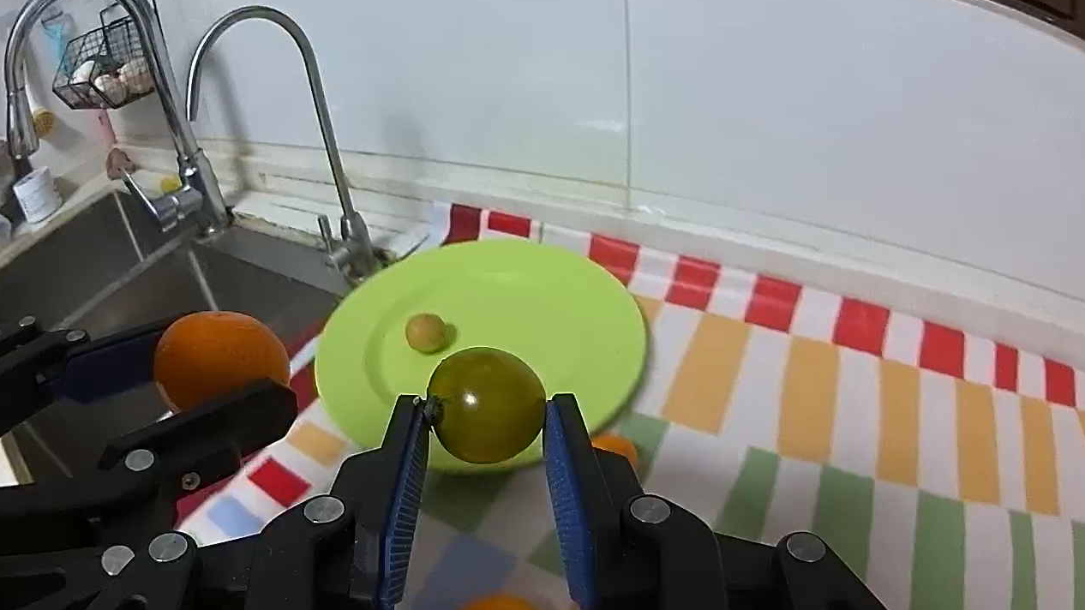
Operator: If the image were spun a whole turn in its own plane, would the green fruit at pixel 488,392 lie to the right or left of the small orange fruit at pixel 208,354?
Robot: Right.
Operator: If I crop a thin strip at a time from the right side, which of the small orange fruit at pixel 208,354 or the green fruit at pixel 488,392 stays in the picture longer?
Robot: The small orange fruit.
